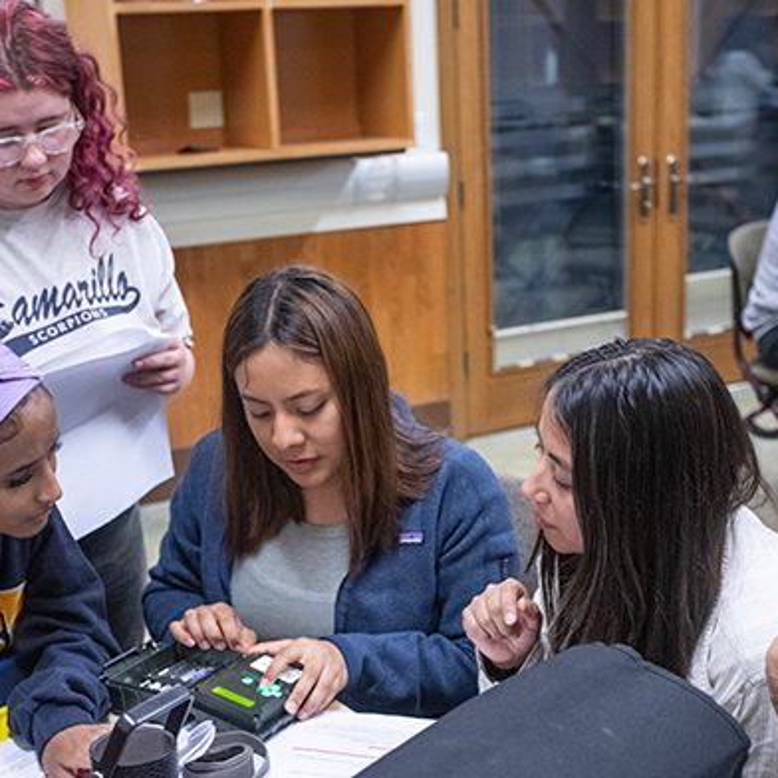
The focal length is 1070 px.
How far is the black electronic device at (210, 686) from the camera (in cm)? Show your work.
Edges: (104, 669), (286, 701)
Physical span ≈ 22.5 cm
Apparent span = sqrt((286 - 104)^2 + (701 - 669)^2) = 185 px
Depth = focal length * physical span / apparent span = 1070 * 22.5 / 185 = 130.1 cm
